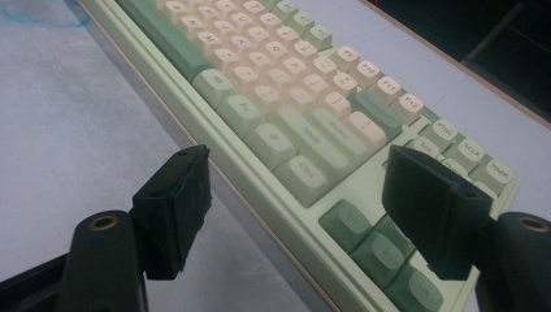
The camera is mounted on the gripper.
The distance between the camera and the green space bar comes out to 0.160 meters.
The real-world width of the Ctrl key at pixel x=299, y=174 is close to 0.022 meters.
